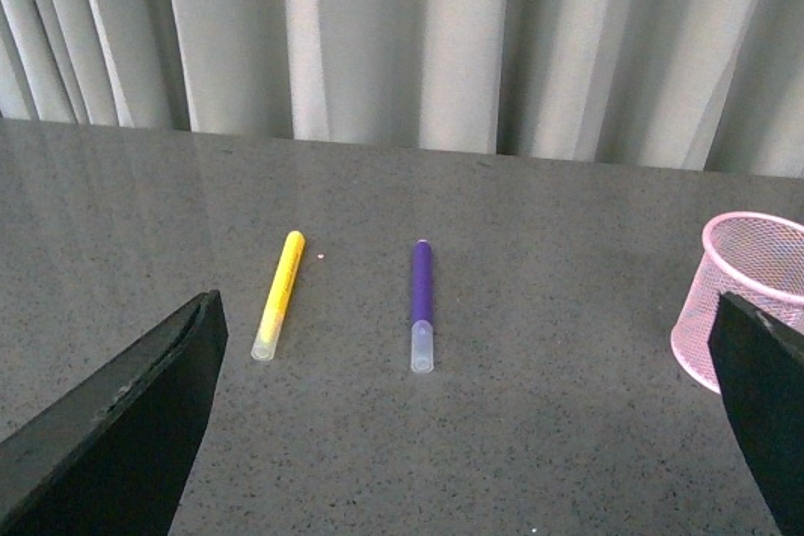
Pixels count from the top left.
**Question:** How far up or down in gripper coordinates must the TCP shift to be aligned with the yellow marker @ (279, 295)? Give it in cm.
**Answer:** Down: 22.5 cm.

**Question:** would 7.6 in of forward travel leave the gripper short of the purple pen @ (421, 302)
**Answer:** Yes.

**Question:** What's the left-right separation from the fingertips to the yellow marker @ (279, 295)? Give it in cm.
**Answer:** Left: 10.4 cm.

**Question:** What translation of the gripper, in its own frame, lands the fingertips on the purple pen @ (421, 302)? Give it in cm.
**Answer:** Right: 0.2 cm, down: 23.0 cm and forward: 27.2 cm.

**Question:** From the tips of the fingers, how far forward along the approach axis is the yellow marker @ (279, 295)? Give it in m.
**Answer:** 0.275 m.

